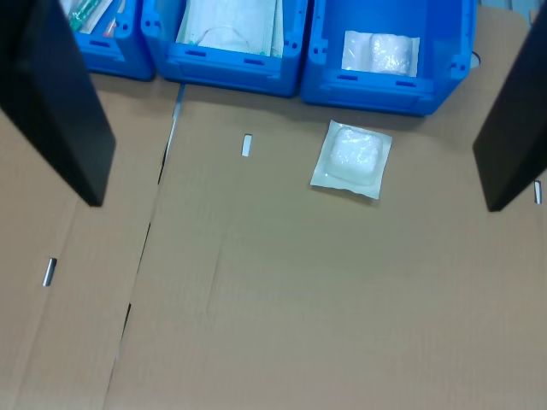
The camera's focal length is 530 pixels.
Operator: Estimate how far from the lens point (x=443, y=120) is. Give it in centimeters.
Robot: 59.7 centimetres.
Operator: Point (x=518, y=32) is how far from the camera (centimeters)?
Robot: 65.1 centimetres.
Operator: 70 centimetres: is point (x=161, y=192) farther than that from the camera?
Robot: No.
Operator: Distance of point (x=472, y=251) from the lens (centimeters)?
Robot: 54.3 centimetres.
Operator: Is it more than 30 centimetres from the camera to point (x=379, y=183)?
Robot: Yes.
